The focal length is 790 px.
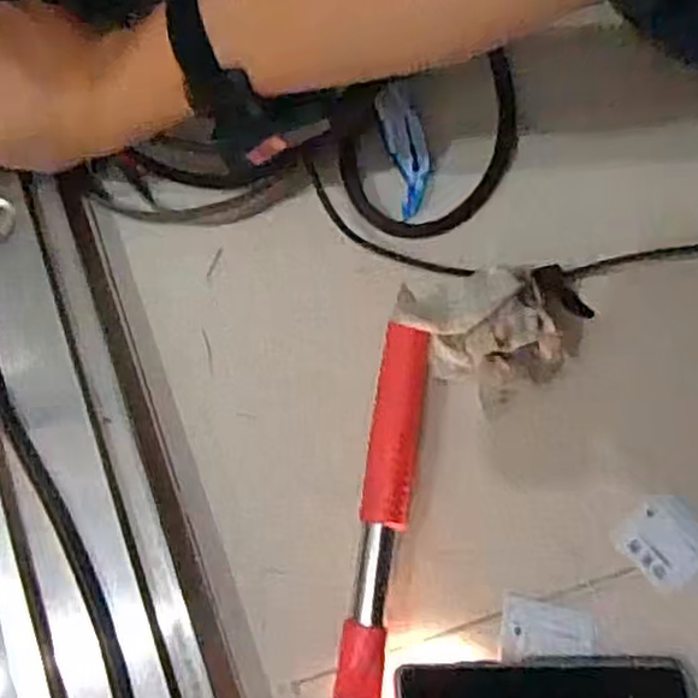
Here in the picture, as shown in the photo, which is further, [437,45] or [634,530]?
[634,530]

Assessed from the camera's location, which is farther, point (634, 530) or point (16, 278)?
point (634, 530)

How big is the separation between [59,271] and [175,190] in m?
0.099

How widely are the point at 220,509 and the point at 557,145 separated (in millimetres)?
353

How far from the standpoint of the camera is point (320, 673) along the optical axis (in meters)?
0.485

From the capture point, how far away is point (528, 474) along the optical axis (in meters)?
0.542

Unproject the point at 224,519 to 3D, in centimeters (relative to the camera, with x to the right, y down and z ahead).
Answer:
(-8.1, 10.8, 49.4)

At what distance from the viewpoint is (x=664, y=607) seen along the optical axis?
20.88 inches

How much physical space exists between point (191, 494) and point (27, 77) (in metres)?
0.269

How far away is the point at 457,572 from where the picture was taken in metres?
0.520

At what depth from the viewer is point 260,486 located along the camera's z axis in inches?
20.00

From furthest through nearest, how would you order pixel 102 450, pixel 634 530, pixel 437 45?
pixel 634 530 → pixel 102 450 → pixel 437 45

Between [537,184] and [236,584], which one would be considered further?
[537,184]

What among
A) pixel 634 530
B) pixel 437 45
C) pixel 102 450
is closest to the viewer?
pixel 437 45

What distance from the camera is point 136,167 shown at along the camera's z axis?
0.520m

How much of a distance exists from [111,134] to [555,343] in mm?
299

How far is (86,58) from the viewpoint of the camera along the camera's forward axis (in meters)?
0.413

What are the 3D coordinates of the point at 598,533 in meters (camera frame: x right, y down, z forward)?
(0.149, 0.116, 0.540)

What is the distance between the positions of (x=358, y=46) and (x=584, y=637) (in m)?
0.371

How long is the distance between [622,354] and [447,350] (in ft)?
0.555

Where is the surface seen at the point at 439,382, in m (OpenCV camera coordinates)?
(0.054, 0.021, 0.536)

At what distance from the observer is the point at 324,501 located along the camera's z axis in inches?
20.25

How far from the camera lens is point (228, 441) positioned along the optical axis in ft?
1.672
